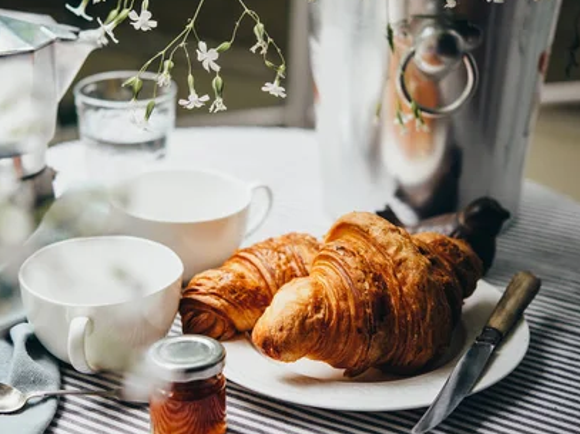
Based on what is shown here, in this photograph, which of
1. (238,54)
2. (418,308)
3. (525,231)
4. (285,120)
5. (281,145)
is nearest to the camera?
(418,308)

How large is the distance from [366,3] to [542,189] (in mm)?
438

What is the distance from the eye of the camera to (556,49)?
4487 millimetres

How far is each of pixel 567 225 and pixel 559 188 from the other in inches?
74.5

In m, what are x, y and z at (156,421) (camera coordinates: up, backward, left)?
(-0.16, -0.72, 0.10)

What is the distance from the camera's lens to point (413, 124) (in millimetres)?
1043

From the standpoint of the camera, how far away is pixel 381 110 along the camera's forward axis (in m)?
1.05

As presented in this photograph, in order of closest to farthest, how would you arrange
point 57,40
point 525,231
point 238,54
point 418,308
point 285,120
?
1. point 418,308
2. point 57,40
3. point 525,231
4. point 285,120
5. point 238,54

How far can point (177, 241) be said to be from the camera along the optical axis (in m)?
0.93

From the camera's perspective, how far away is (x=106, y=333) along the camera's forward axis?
76cm

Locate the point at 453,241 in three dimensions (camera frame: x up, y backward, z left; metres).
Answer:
(-0.02, -0.90, -0.16)

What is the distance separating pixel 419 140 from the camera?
1.05 m

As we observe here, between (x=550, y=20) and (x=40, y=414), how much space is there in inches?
27.6

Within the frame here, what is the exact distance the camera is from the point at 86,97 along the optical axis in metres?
1.12

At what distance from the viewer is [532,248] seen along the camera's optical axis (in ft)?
3.65

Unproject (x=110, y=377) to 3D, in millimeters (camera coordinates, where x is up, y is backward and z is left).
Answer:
(-141, -811, 158)

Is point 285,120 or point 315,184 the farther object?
point 285,120

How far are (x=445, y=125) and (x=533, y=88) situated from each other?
0.42ft

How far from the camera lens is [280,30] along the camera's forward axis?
4241mm

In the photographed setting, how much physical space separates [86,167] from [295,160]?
306mm

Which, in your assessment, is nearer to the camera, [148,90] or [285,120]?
[148,90]

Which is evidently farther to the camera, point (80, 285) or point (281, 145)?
point (281, 145)

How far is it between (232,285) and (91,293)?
0.47ft
